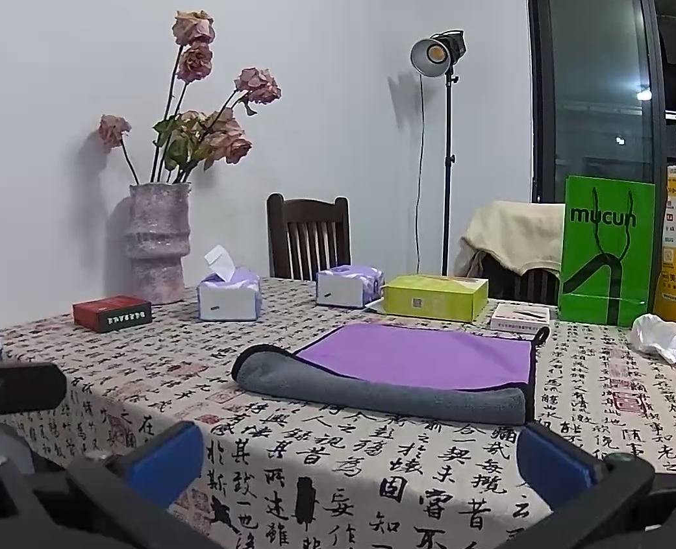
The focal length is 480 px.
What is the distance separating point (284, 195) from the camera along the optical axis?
1.45 meters

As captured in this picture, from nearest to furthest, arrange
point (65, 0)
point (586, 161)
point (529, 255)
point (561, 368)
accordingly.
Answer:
point (561, 368)
point (65, 0)
point (529, 255)
point (586, 161)

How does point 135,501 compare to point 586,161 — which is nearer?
point 135,501

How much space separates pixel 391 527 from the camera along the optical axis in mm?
297

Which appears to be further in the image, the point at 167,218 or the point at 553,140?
the point at 553,140

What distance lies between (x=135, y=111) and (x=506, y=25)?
194.3 cm

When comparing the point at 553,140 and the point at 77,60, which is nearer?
the point at 77,60

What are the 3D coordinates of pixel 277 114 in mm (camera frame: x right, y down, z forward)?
(-183, -480, 1387)

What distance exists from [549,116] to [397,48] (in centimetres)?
80.9

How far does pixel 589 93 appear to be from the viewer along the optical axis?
204.6cm

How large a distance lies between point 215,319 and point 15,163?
0.47m

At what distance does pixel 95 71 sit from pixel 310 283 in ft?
2.31

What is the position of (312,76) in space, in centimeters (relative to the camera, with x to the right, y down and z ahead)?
(-9.0, -66.5, 152.2)

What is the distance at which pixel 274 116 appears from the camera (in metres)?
1.37

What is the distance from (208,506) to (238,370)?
14.1 cm

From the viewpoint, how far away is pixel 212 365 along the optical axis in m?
0.55

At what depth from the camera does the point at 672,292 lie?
72.0 centimetres

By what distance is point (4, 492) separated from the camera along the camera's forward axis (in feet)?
0.21

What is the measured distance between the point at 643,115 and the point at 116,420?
96.19 inches

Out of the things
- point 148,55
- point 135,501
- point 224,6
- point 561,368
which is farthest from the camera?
point 224,6

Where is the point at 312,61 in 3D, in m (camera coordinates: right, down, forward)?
(-0.093, -0.718, 1.517)

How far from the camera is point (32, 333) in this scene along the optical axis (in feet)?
2.19

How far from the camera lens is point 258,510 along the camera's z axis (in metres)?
0.35
